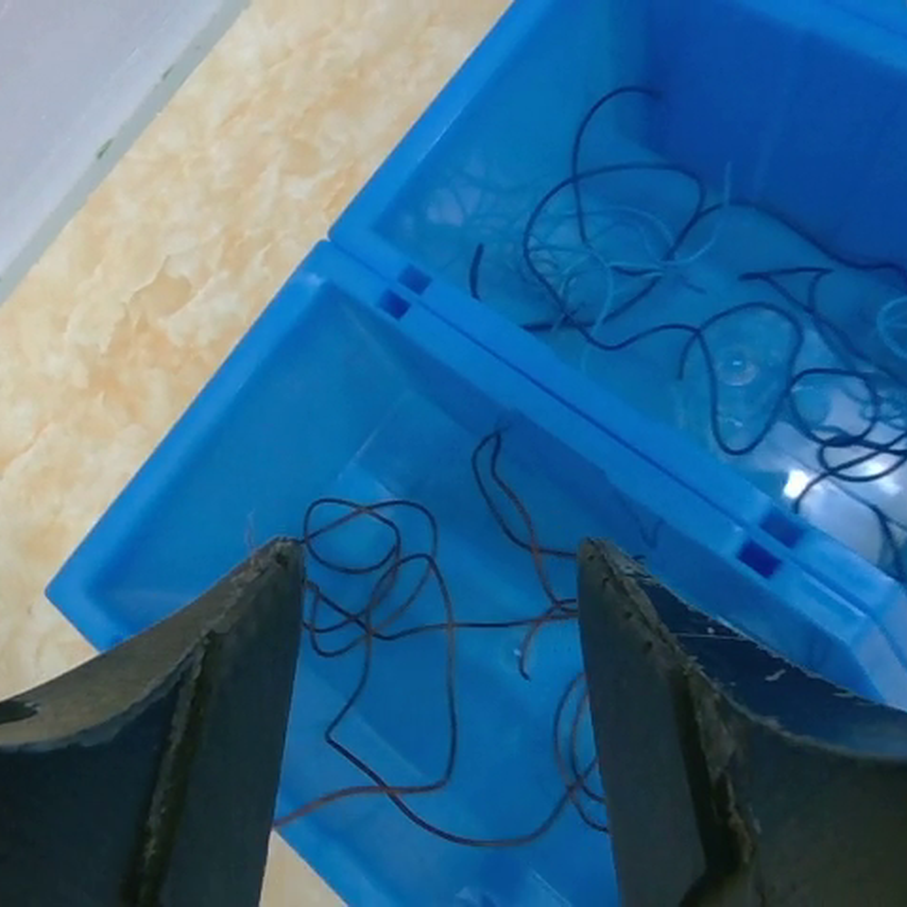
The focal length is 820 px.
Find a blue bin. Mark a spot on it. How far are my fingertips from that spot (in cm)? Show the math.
Where the fingertips would meet: pixel (438, 560), depth ≈ 14.9 cm
Blue bin: pixel (356, 401), depth ≈ 33.7 cm
Forward = object depth - fingertip depth = 33.7 - 14.9 = 18.8 cm
Right of the fingertips ≈ -3.4 cm
Down from the fingertips ≈ -4.1 cm
Straight-line distance = √(forward² + right² + down²) = √(18.8² + (-3.4)² + (-4.1)²) = 19.5 cm
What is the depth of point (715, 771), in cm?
7.2
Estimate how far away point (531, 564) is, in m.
0.343
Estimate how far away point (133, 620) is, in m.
0.272
